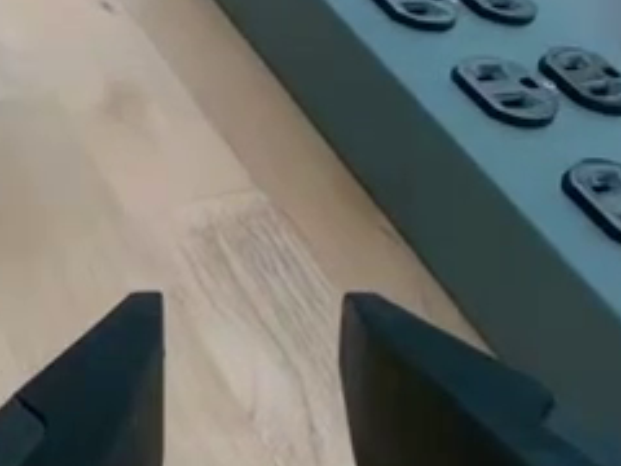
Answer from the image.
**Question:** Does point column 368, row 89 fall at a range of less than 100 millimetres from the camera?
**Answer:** No.

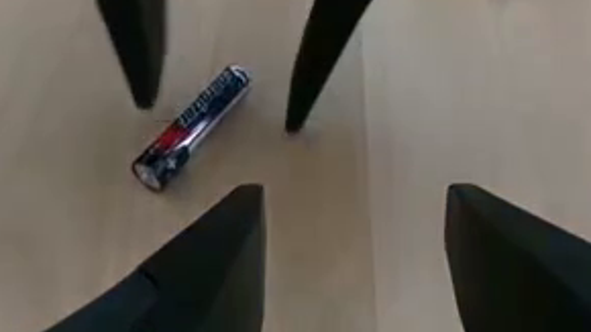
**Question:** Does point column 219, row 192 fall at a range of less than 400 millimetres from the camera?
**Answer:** Yes.

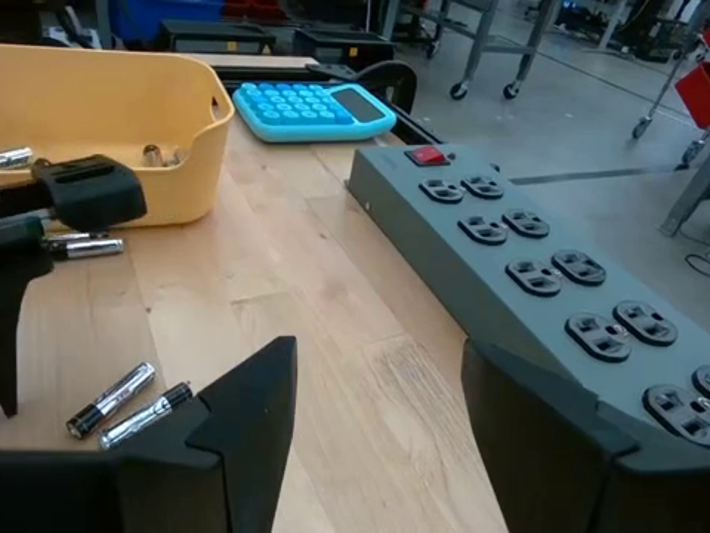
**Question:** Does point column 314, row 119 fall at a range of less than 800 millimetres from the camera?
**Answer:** Yes.

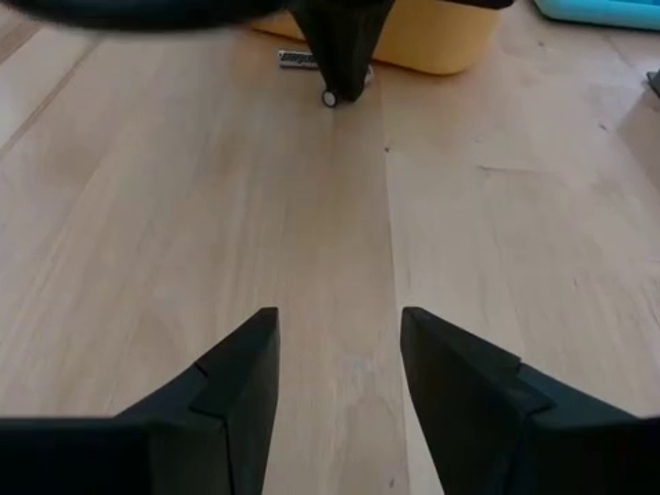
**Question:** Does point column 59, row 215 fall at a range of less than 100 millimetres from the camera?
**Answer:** No.

